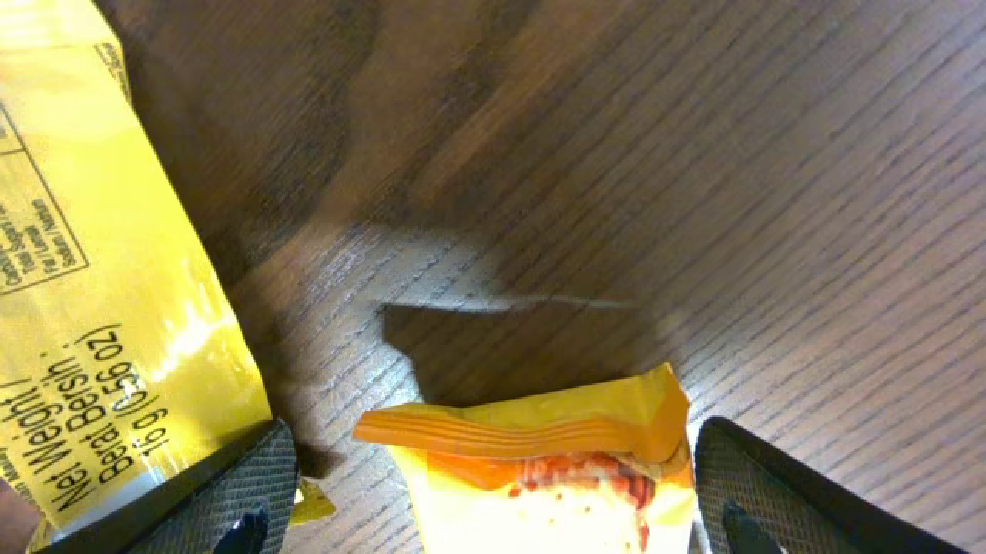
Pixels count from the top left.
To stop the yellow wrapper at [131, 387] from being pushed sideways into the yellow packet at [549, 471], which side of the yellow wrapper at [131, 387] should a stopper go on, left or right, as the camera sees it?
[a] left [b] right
[b] right
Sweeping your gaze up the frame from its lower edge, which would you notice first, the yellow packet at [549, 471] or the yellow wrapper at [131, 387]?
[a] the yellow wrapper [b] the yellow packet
[b] the yellow packet
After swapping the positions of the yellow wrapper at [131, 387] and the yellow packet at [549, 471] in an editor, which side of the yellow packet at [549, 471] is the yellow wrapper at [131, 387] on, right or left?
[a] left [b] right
[b] right
